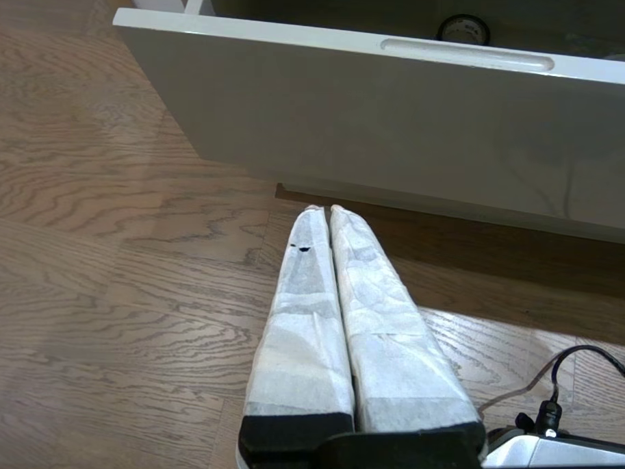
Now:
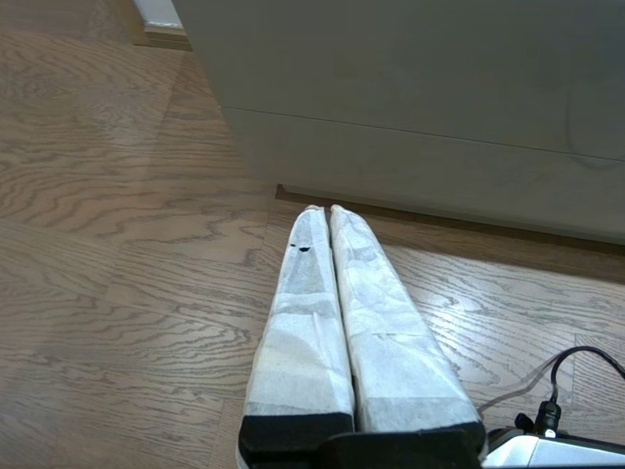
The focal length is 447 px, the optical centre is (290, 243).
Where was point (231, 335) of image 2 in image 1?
[231, 334]
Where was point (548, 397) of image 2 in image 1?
[549, 396]
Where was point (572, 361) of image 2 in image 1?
[573, 360]
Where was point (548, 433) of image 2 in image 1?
[549, 432]
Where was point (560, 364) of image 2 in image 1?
[561, 363]
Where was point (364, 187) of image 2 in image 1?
[364, 186]
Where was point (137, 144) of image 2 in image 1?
[137, 143]
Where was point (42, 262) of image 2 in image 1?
[42, 261]
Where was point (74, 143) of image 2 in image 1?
[73, 142]
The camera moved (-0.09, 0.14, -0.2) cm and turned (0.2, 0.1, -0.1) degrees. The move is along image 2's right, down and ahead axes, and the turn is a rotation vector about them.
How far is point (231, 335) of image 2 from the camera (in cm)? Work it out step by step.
Same point in image 1: (231, 334)
Lens distortion: small
Corrected for the turn = (231, 334) rotated by (-0.2, -0.1, 0.1) degrees = (230, 336)
Parallax in x = 230 - 231 = -1 px, too small to triangulate
Estimated depth ≈ 88.4 cm
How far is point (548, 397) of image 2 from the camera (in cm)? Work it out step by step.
Same point in image 1: (549, 396)
Lens distortion: small
Corrected for the turn = (549, 396) rotated by (-0.2, -0.1, 0.1) degrees = (548, 398)
Parallax in y = 398 - 397 = 1 px, too small to triangulate
Estimated depth ≈ 79.2 cm
